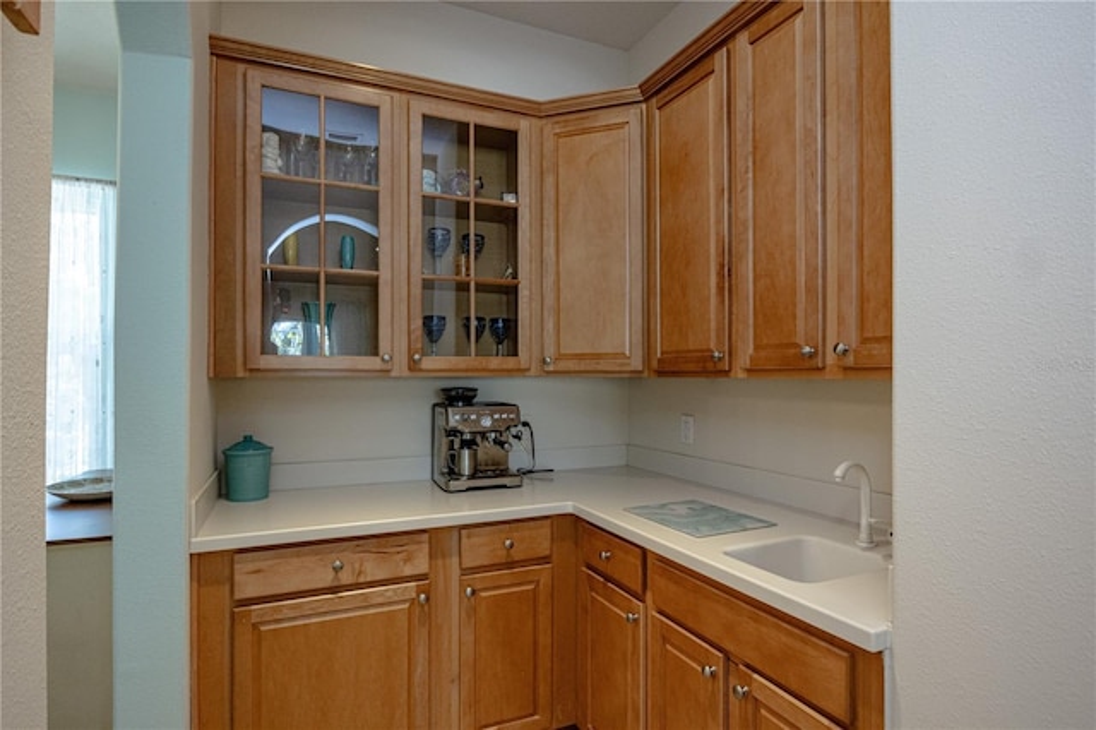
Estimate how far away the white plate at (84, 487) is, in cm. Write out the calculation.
Edges: (46, 489), (113, 483)
Real span: about 28.8 cm
Apparent span = sqrt((113 - 46)^2 + (489 - 483)^2) = 67 px
Focal length: about 590 px
Distance = focal length * real span / apparent span = 590 * 28.8 / 67 = 253.6 cm
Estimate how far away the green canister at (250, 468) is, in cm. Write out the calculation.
Edges: (247, 434), (247, 502)
Real span: about 23.4 cm
Apparent span = 502 - 434 = 68 px
Distance = focal length * real span / apparent span = 590 * 23.4 / 68 = 203.0 cm
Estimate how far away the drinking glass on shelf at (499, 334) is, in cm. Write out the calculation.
Edges: (500, 316), (498, 356)
Real span: about 15.5 cm
Apparent span = sqrt((500 - 498)^2 + (356 - 316)^2) = 40 px
Distance = focal length * real span / apparent span = 590 * 15.5 / 40 = 228.6 cm
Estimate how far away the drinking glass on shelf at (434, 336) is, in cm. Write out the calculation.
Edges: (434, 314), (434, 355)
Real span: about 15.2 cm
Apparent span = 355 - 314 = 41 px
Distance = focal length * real span / apparent span = 590 * 15.2 / 41 = 218.7 cm
